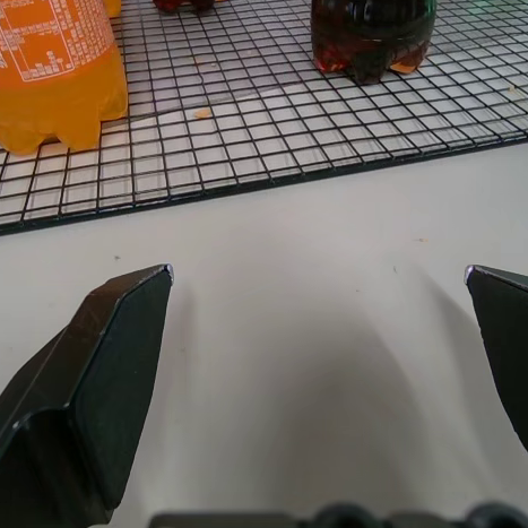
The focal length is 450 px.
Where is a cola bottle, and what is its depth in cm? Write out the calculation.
Location: (370, 29)
Edge pixels: (312, 34), (431, 34)
Size in the image = 431 - 312 = 119 px
Actual size ~ 5.7 cm
Distance from the camera = focal length * actual size / size in the image = 450 * 5.7 / 119 = 21.6 cm
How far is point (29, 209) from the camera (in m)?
0.165
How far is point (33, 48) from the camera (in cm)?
15.9
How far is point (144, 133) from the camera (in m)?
0.203
